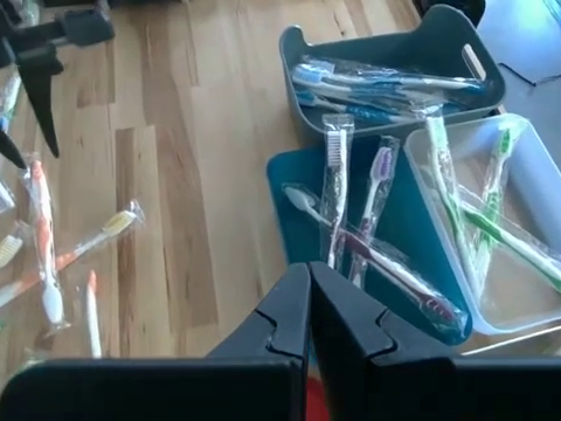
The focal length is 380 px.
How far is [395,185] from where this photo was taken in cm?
33.6

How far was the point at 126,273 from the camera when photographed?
13.85 inches

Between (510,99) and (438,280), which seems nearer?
(438,280)

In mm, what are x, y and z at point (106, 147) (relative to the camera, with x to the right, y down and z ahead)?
(-190, -68, 410)

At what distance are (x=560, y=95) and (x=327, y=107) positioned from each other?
1647 mm

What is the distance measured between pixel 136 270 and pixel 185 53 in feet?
0.92

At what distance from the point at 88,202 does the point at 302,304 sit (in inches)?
14.39

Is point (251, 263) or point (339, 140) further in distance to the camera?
point (251, 263)

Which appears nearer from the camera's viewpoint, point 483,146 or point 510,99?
point 483,146

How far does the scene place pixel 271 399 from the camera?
34 mm

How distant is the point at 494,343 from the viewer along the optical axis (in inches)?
10.48

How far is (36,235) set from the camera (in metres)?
0.36

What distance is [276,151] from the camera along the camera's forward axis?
0.41 m

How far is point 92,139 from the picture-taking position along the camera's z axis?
41.3cm

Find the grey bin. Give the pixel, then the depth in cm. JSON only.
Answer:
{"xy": [393, 70], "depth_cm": 40.0}

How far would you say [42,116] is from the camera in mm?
288

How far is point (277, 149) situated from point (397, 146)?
0.14 meters

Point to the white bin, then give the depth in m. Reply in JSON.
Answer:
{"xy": [534, 222], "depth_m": 0.359}

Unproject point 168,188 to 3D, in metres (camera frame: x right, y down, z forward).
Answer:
(-0.116, -0.022, 0.391)
